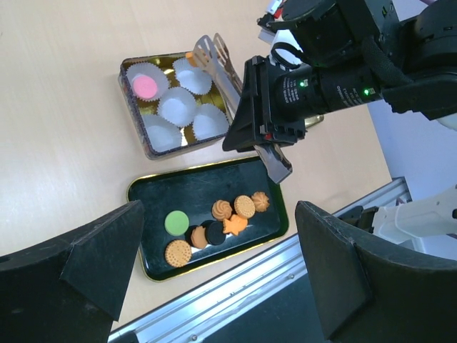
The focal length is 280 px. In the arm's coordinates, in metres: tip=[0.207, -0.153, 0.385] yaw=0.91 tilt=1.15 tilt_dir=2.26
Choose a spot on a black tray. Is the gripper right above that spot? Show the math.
Black tray: at (189, 191)
Spot straight below the gripper: (130, 225)
Gap right in the image ≈ 0.102 m
Gap up in the image ≈ 0.066 m
Image right, in the arm's axes = (cos(yaw), sin(yaw)) = (cos(0.91), sin(0.91)) = (0.614, 0.790)
Image up, in the arm's axes = (-sin(yaw), cos(yaw)) = (-0.790, 0.614)
Move = gap right × image right + gap up × image up = 0.102 × (0.614, 0.790) + 0.066 × (-0.790, 0.614) = (0.010, 0.121) m
New position = tip + move = (0.207, -0.153) + (0.010, 0.121) = (0.217, -0.032) m
Length of the move = √(0.010² + 0.121²) = 0.121 m
Lined up (within 0.02 m)? 0.121 ≥ 0.02, so no
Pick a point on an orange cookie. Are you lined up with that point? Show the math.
Orange cookie: at (178, 254)
Spot straight below the gripper: (130, 225)
Gap right in the image ≈ 0.084 m
Gap up in the image ≈ -0.049 m
Image right, in the arm's axes = (cos(yaw), sin(yaw)) = (cos(0.91), sin(0.91)) = (0.614, 0.790)
Image up, in the arm's axes = (-sin(yaw), cos(yaw)) = (-0.790, 0.614)
Move = gap right × image right + gap up × image up = 0.084 × (0.614, 0.790) + (-0.049) × (-0.790, 0.614) = (0.090, 0.036) m
New position = tip + move = (0.207, -0.153) + (0.090, 0.036) = (0.297, -0.117) m
Length of the move = √(0.090² + 0.036²) = 0.097 m
Lined up (within 0.02 m)? 0.097 ≥ 0.02, so no
